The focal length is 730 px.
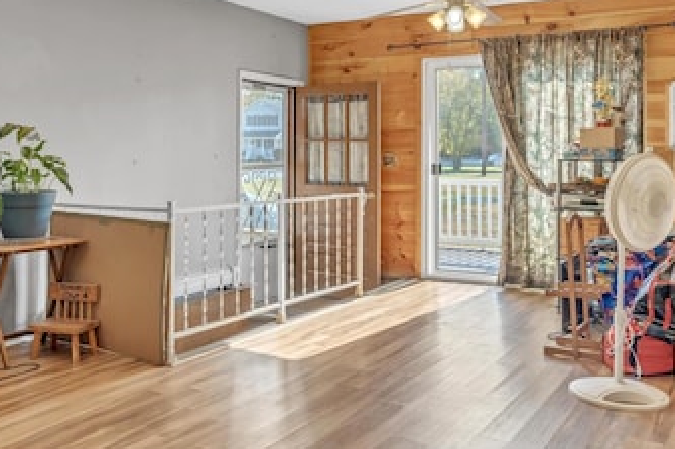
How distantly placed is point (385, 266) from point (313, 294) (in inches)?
59.8

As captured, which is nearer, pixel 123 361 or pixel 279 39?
pixel 123 361

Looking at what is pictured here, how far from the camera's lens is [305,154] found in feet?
23.4

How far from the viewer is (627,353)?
4150 mm

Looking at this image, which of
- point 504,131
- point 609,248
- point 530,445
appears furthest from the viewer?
point 504,131

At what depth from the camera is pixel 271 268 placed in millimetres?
6890

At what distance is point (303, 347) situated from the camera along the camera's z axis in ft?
14.8

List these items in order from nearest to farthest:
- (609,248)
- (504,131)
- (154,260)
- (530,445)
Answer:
(530,445) < (154,260) < (609,248) < (504,131)

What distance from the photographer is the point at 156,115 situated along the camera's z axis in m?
5.37

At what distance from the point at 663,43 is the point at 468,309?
254 centimetres

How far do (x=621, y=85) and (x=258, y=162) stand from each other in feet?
10.5

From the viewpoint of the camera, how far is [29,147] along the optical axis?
13.7 ft

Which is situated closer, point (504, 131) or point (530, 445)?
point (530, 445)

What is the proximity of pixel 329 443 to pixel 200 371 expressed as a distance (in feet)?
3.81

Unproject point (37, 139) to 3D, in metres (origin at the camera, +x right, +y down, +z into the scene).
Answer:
(-1.85, -0.52, 4.40)

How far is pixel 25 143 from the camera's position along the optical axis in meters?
4.37

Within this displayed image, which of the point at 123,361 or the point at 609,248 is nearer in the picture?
the point at 123,361

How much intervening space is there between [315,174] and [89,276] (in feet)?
10.4

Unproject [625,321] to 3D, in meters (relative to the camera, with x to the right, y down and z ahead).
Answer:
(1.52, 0.50, 4.05)

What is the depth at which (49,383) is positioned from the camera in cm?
373

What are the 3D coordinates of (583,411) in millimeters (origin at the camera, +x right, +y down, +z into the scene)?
(1118, 849, 3530)

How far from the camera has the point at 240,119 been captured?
20.8 feet

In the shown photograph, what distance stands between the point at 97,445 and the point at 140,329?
1.17 meters
